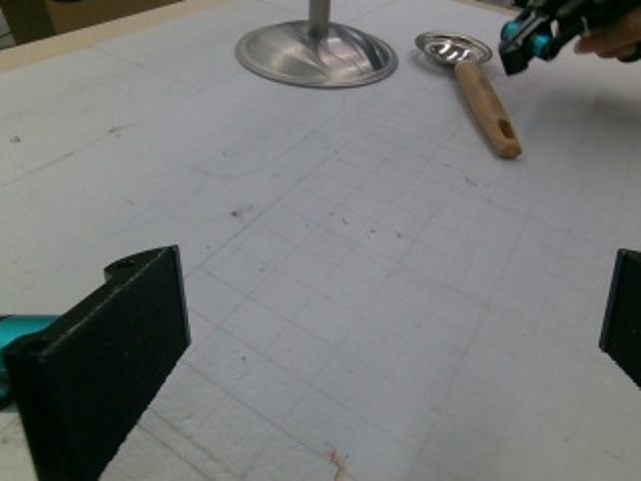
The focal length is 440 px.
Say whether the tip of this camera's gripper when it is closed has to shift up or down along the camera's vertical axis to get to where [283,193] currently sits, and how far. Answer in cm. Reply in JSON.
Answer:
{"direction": "up", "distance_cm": 3.5}

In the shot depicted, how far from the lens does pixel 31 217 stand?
230mm

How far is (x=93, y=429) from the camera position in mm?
65

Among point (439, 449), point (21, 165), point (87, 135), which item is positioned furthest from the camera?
point (87, 135)

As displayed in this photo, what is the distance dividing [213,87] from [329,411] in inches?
11.36

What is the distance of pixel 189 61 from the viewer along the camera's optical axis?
39.4 centimetres

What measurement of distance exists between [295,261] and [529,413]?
12.3 centimetres

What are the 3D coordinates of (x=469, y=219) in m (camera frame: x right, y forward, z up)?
(0.089, 0.254, 0.013)

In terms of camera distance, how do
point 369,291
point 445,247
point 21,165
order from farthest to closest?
point 21,165
point 445,247
point 369,291

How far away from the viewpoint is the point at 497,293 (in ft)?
0.689

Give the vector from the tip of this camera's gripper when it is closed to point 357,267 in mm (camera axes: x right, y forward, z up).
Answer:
(1, 105, -6)

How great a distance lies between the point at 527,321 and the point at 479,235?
0.061 meters

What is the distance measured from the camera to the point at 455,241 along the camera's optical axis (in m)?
0.237

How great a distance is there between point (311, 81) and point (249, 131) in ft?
0.314

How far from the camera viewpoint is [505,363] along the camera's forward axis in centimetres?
18.0

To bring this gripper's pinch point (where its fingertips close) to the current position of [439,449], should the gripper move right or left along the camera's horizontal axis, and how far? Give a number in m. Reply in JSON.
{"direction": "right", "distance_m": 0.025}

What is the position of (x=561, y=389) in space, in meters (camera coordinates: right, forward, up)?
(0.100, 0.172, -0.062)

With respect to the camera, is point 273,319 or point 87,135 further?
point 87,135

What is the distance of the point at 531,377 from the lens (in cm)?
17.5

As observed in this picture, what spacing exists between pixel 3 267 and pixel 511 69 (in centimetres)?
33.4

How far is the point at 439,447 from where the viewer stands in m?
0.152

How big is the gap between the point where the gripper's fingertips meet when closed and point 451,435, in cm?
8.3

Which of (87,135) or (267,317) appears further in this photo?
(87,135)

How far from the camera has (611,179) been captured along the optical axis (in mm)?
299

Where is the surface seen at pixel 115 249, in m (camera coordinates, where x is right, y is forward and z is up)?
(-0.098, 0.216, -0.004)

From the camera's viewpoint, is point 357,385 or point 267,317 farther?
point 267,317

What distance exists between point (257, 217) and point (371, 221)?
6.3 centimetres
